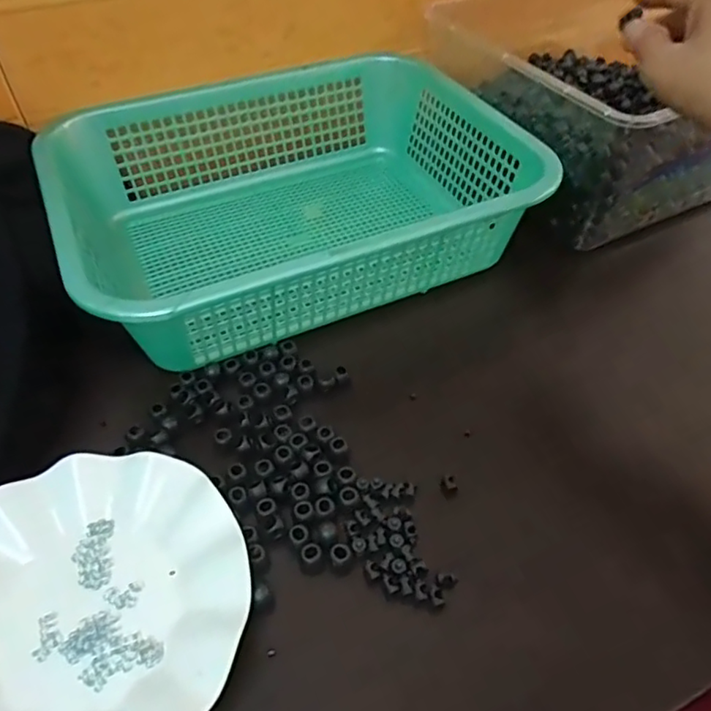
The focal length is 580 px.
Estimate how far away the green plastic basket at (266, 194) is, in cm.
52.0
